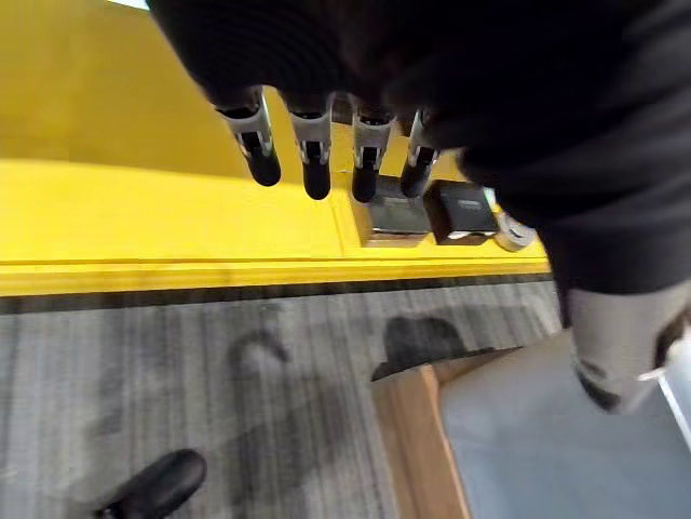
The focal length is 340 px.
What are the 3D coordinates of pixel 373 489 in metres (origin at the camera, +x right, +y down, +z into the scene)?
(0.030, 0.335, 0.538)

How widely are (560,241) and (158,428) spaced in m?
0.56

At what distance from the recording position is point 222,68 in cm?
7.6

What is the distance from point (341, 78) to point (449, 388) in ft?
1.44

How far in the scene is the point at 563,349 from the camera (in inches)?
11.93

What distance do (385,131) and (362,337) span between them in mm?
535

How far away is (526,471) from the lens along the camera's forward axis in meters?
0.35

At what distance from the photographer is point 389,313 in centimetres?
67.8

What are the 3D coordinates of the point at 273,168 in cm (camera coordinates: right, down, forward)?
(-3.8, -5.2, 16.0)

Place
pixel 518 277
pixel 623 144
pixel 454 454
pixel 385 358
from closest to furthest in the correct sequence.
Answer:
pixel 623 144, pixel 454 454, pixel 385 358, pixel 518 277

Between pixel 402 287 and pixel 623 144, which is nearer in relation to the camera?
pixel 623 144

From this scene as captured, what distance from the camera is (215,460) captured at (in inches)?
19.19

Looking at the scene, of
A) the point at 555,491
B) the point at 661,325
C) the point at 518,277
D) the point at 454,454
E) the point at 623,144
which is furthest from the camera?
the point at 518,277

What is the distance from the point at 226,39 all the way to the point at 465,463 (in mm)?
483

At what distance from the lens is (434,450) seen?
47.7 cm

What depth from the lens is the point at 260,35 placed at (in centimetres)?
6.6

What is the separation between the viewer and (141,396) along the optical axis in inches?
18.92

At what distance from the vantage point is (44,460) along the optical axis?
0.42m

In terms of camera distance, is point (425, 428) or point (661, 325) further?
point (425, 428)

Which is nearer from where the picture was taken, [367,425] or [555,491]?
[555,491]

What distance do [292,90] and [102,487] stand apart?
561 millimetres

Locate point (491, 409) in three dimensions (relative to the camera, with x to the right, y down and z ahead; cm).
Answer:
(15.8, 14.9, 38.7)

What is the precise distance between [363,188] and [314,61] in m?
0.11
